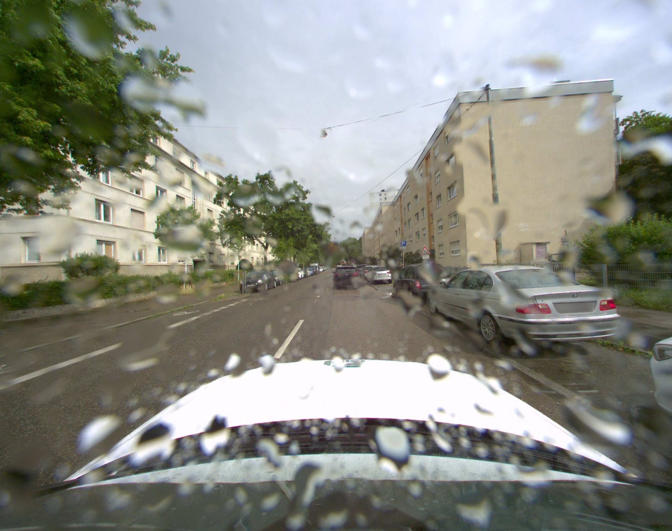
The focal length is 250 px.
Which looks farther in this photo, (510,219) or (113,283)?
(510,219)

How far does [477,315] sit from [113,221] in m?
26.3

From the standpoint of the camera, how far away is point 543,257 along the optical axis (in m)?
19.6

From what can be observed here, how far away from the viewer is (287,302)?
10748 millimetres

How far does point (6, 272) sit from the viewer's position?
16.8 metres

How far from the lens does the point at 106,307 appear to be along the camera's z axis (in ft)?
37.8

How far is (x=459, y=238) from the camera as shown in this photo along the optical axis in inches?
910

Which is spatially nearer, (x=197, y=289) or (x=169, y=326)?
(x=169, y=326)

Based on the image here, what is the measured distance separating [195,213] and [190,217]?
617mm

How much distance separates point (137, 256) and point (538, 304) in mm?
28674

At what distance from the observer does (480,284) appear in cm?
546

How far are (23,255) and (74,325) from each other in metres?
15.4

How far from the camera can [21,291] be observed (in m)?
8.76

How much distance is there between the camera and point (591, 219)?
20775 millimetres

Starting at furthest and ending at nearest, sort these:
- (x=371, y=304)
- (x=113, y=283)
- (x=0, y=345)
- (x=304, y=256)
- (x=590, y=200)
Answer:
1. (x=304, y=256)
2. (x=590, y=200)
3. (x=113, y=283)
4. (x=371, y=304)
5. (x=0, y=345)

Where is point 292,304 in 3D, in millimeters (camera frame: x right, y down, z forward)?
(-1769, 1557, 10458)

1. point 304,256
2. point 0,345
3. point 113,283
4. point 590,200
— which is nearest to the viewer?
point 0,345

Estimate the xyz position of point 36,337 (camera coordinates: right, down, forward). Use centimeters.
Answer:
(-756, 178, 660)

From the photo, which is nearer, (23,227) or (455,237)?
(23,227)

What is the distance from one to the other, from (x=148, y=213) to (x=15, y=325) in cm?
1944

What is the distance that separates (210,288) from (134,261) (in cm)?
802

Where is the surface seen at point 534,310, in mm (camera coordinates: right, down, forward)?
(3073, 689, 3867)

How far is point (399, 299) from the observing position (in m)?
10.9
